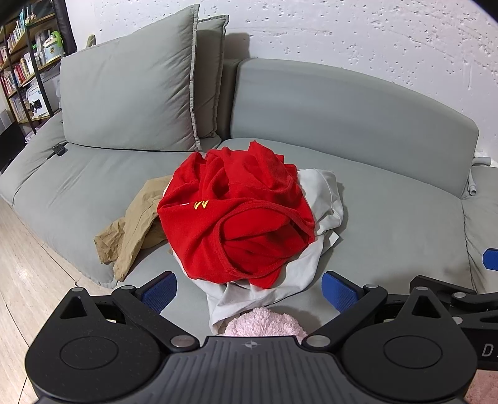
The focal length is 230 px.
the red garment est. width: 23.9 centimeters.
depth at the grey sofa cushion at pixel (127, 90): 62.8 centimeters.
